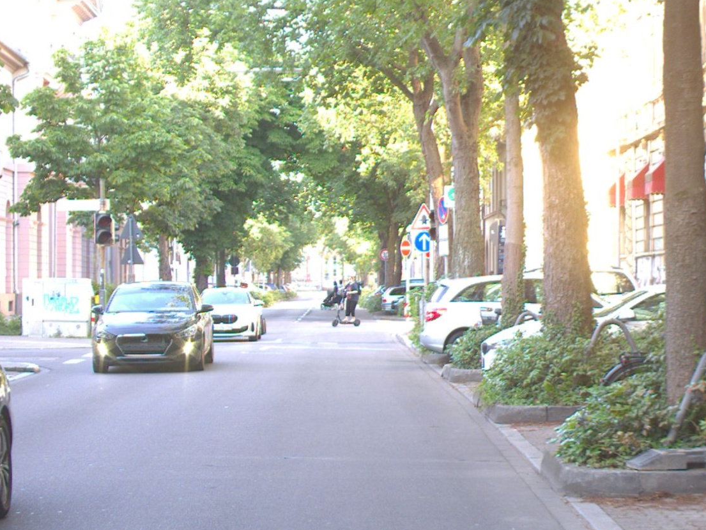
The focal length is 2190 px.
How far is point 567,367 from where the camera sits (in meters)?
22.5

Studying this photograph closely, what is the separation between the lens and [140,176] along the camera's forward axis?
57.1 meters

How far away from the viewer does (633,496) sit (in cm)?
1469

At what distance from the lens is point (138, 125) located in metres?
57.6

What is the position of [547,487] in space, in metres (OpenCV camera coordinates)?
(1.41, 1.61, 15.91)

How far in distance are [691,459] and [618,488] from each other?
21.3 inches

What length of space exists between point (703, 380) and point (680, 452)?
70cm

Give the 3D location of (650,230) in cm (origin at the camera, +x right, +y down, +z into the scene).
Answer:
(819, -95, 6010)

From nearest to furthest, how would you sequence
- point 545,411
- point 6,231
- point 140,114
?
point 545,411 < point 140,114 < point 6,231

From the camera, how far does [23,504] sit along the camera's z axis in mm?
13804

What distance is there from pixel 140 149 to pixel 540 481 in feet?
138

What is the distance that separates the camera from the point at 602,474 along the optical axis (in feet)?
48.9

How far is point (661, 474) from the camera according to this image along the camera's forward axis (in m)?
14.8

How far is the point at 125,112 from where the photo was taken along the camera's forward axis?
5826 centimetres

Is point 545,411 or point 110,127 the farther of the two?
point 110,127

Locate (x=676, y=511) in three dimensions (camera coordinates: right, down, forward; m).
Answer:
(2.12, 1.61, 14.30)

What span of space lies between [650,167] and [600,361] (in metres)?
38.4

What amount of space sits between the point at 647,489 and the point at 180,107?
2082 inches

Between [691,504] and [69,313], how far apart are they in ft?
141

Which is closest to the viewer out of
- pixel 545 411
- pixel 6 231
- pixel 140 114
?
pixel 545 411

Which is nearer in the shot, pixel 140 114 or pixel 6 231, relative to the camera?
pixel 140 114

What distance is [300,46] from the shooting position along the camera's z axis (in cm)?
4944
